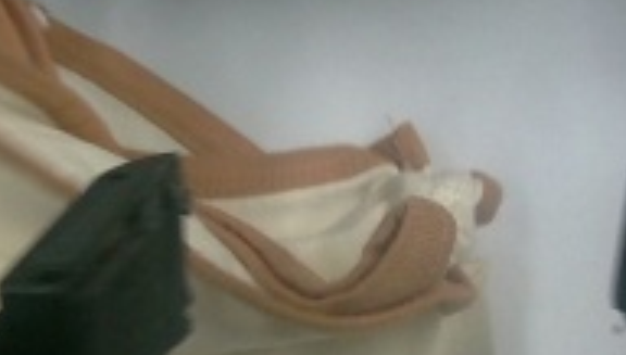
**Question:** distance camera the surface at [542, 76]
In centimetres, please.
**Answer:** Looks like 18.7 cm.

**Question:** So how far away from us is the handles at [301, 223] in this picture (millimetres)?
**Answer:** I'd say 172 mm.

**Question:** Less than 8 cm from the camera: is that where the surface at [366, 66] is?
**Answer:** no

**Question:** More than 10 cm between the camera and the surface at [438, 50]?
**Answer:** yes

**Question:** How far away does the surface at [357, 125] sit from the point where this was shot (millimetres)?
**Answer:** Maybe 184 mm.

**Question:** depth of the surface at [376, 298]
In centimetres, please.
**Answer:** It's about 15.5 cm away.

